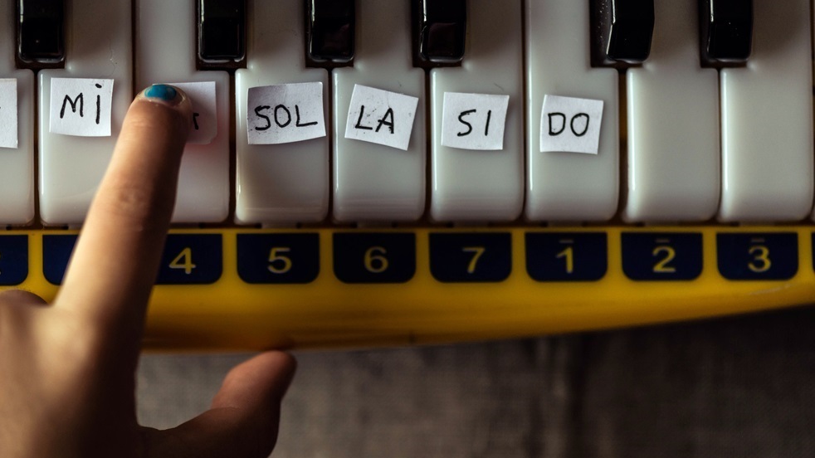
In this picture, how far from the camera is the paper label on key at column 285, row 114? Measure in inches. ~7.3 in
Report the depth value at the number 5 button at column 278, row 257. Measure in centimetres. ~19.0 cm
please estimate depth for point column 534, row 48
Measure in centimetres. ~18.6 cm
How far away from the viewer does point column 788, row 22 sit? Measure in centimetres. ~18.8 cm
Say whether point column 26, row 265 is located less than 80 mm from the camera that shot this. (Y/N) N
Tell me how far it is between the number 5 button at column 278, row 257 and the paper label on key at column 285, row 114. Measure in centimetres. ~3.2 cm
